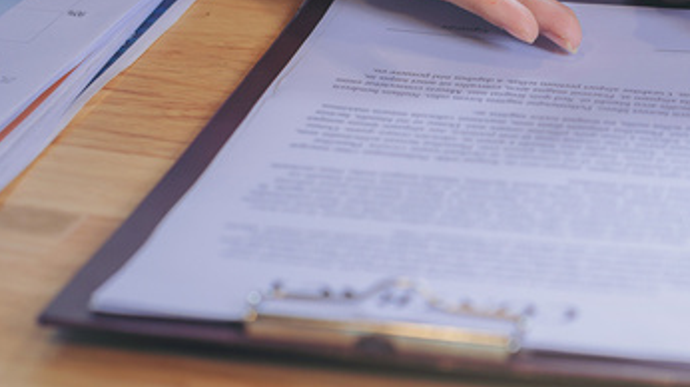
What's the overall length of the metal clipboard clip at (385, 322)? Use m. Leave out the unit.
0.087

